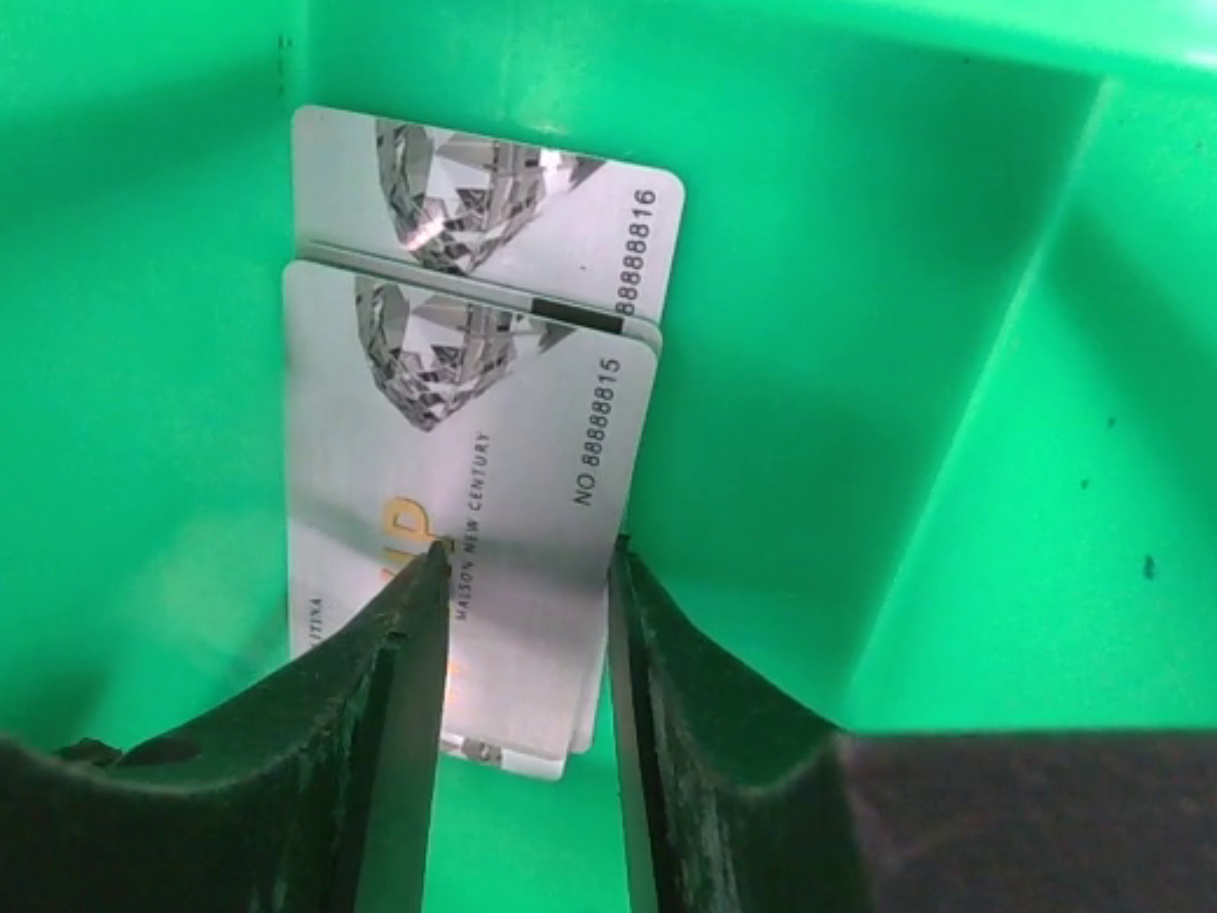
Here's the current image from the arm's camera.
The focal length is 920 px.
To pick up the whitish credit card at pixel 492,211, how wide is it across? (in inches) Somewhere near 0.7 inches.
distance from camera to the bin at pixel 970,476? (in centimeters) Maybe 12.5 centimeters.
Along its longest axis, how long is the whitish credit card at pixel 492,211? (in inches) It's about 2.1 inches long.
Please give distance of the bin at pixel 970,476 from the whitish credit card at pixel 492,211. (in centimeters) The distance is about 7.4 centimeters.
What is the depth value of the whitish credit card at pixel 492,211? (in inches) It's about 4.8 inches away.
